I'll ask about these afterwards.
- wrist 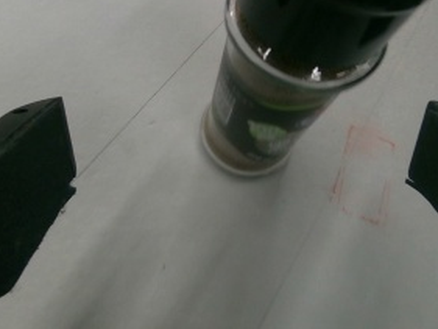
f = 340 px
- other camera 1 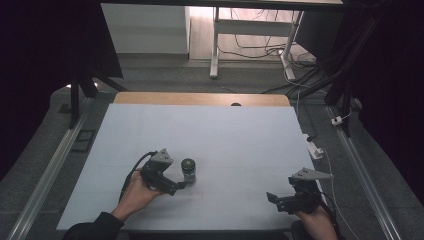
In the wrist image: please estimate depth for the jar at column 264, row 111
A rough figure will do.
10 cm
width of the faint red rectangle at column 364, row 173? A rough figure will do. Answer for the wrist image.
3 cm
